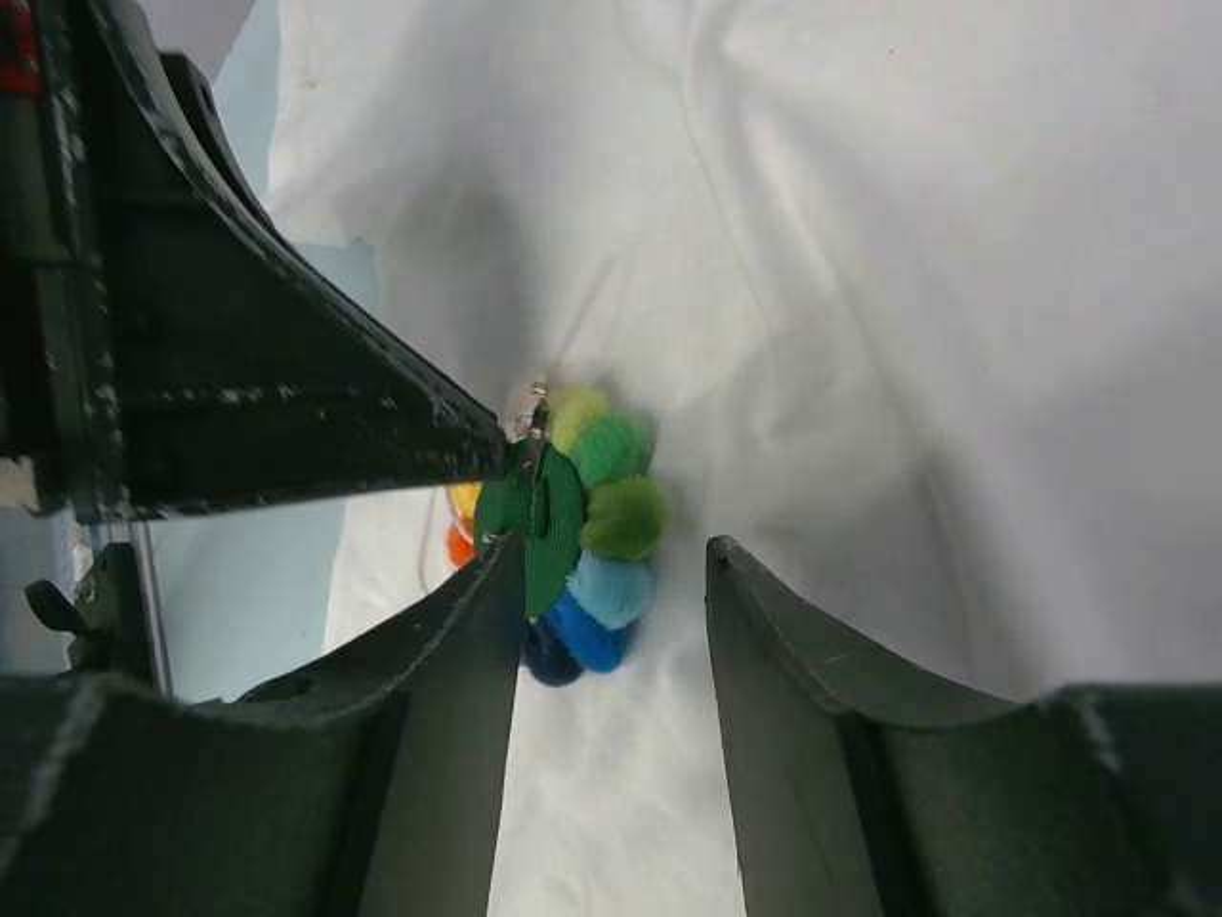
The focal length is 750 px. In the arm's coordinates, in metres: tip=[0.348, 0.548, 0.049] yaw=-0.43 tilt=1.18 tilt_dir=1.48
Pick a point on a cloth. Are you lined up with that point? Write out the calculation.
Cloth: at (909, 316)
Going straight down, the gripper lands at: (679, 551)
Error right in the image: about 0.055 m
Error up in the image: about 0.041 m
Image right, in the arm's axes = (cos(yaw), sin(yaw)) = (cos(-0.43), sin(-0.43)) = (0.909, -0.417)
Image up, in the arm's axes = (-sin(yaw), cos(yaw)) = (0.417, 0.909)
Move = error right * image right + error up * image up = 0.055 * (0.909, -0.417) + 0.041 * (0.417, 0.909) = (0.067, 0.014) m
New position = tip + move = (0.348, 0.548) + (0.067, 0.014) = (0.415, 0.562) m
Length of the move = sqrt(0.067^2 + 0.014^2) = 0.068 m
Lined up (within 0.02 m)? 0.068 >= 0.02, so no
